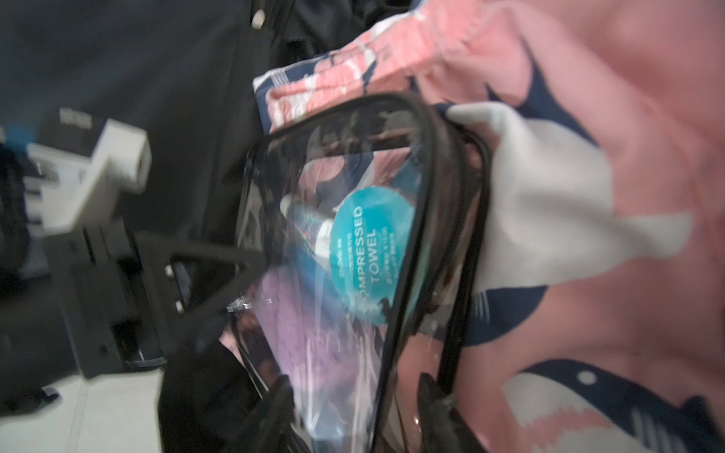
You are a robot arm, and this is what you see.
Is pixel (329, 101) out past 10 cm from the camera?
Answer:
yep
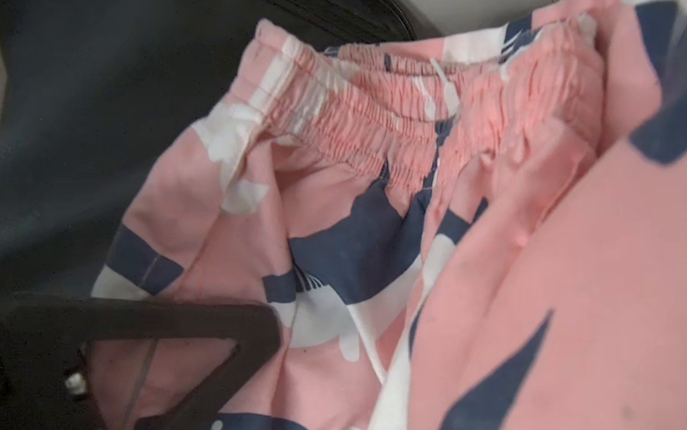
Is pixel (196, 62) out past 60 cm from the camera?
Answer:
nope
